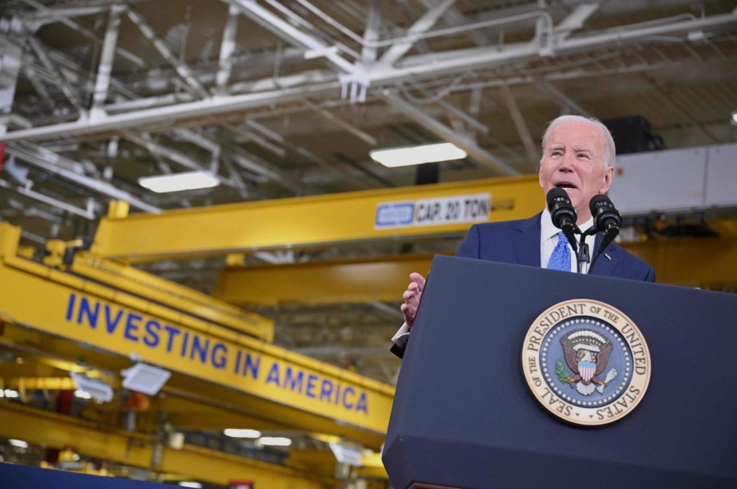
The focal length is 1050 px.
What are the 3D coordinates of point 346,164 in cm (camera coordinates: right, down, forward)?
(-34, -121, 1605)

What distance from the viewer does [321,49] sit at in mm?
9836

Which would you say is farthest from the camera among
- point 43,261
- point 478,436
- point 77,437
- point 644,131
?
point 77,437

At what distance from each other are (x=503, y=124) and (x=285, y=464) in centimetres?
1194

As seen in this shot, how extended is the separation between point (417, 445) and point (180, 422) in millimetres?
17603

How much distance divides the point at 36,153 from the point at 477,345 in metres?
13.0

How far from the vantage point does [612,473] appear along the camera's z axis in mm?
1807

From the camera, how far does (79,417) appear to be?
59.0 feet

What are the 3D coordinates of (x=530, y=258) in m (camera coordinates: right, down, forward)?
(0.37, 0.03, 2.39)

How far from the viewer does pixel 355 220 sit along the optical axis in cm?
1051

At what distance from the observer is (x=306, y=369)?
13.4 metres

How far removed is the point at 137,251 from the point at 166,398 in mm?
5702

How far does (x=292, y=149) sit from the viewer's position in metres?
15.4

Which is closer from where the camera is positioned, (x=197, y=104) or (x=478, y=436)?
(x=478, y=436)

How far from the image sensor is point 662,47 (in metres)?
9.34

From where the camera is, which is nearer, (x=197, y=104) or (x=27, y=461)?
(x=197, y=104)

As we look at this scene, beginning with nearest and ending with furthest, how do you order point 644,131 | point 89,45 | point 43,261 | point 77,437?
point 644,131 < point 43,261 < point 89,45 < point 77,437

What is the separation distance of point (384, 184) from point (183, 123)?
17.3 ft

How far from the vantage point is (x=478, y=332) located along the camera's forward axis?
1.90 metres

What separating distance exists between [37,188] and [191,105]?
754 cm

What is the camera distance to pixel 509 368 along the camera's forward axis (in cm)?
187

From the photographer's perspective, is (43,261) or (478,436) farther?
(43,261)

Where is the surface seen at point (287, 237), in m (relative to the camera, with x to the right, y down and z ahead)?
(-0.85, -0.08, 11.03)
